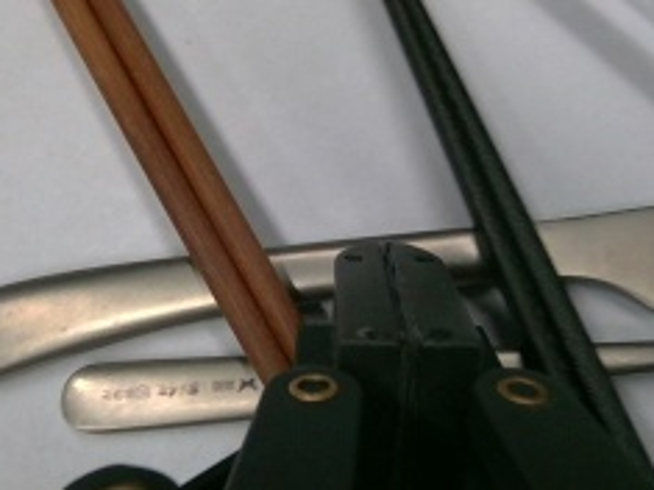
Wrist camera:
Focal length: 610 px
Prompt: Need depth of pixel <115, 304> from the camera. [centimeters] Roughly is fine.
Response: 12 cm

Prompt: Pixel <87, 6> — depth? [centimeters] Roughly is fine.
Response: 14 cm

Prompt: Give me the direct distance from pixel <493, 115> to pixel <224, 18>. [centimeters] Roughly is fine.
Response: 7 cm

